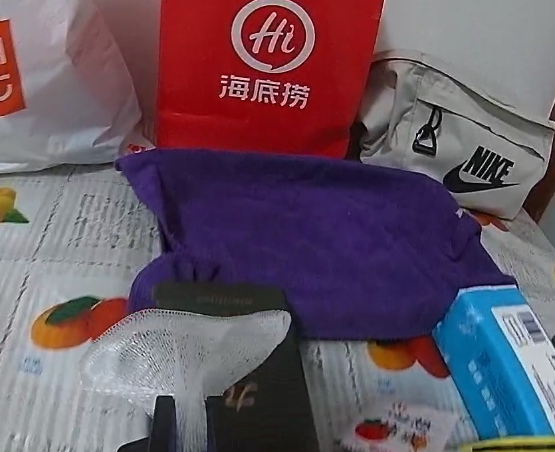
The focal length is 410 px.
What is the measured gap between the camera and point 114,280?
283mm

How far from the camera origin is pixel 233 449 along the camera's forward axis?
8.0 cm

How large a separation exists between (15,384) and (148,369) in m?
0.143

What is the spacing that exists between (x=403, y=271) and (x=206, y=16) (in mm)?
309

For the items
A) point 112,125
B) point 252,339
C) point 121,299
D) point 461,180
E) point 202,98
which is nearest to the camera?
point 252,339

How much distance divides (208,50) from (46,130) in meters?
0.180

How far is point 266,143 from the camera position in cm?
46.6

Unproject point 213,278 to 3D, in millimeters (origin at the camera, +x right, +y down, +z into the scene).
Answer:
(-48, 39, 300)

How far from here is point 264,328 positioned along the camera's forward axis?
149 mm

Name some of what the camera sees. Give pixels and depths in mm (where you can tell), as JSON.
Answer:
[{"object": "white Miniso bag", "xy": [8, 36], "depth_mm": 256}, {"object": "purple towel", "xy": [314, 235], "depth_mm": 383}, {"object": "blue box", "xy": [510, 369], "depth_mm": 243}, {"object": "white foam net sleeve", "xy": [187, 349]}, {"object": "dark green box", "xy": [260, 395], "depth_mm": 175}]

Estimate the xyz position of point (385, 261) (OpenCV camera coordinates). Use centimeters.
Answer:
(10.4, 3.0, 38.1)

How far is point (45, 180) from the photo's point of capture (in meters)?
0.367

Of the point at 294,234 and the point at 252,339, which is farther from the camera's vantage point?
the point at 294,234

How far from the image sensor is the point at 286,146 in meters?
0.472

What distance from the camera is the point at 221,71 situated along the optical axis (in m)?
0.409

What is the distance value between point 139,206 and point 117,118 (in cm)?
10.6

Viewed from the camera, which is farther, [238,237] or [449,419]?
[238,237]

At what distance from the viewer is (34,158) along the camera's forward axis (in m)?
0.343
